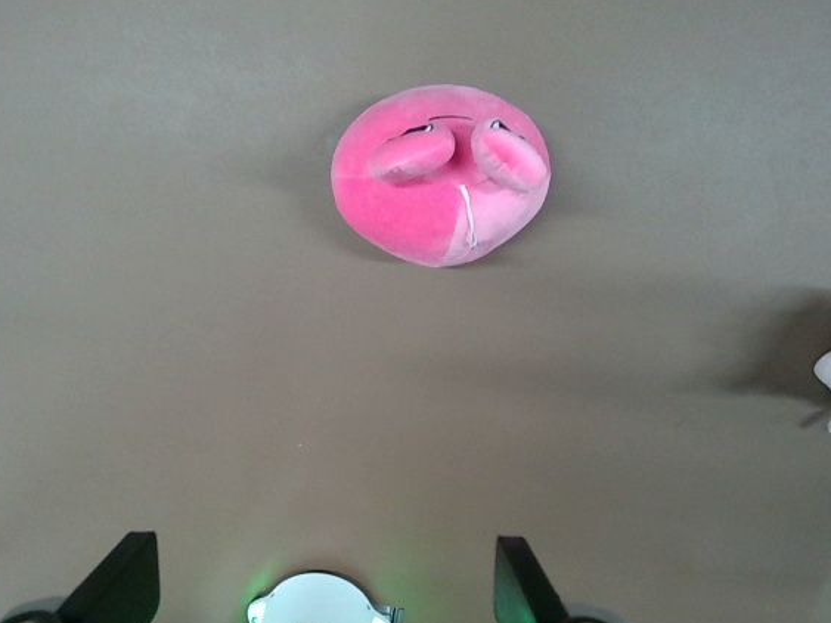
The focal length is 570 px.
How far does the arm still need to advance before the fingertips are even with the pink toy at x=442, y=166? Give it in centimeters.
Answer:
26.9 centimeters
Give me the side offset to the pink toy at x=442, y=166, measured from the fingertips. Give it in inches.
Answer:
2.7 inches to the right
